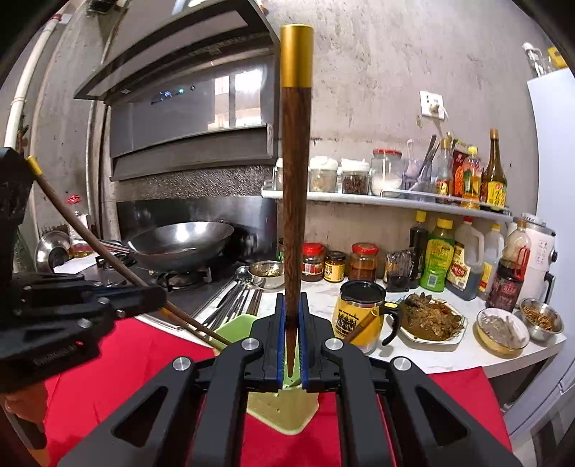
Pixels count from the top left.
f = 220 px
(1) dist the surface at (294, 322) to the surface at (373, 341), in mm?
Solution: approx. 348 millimeters
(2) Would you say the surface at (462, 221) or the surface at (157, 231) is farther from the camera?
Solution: the surface at (157, 231)
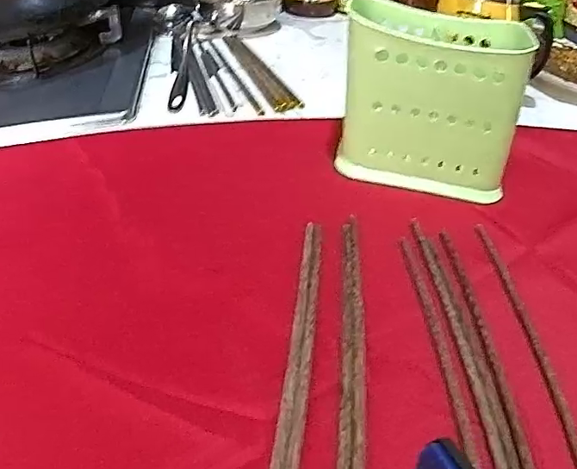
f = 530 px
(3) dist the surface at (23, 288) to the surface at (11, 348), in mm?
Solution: approx. 52 millimeters
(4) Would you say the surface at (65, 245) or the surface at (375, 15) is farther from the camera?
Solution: the surface at (375, 15)
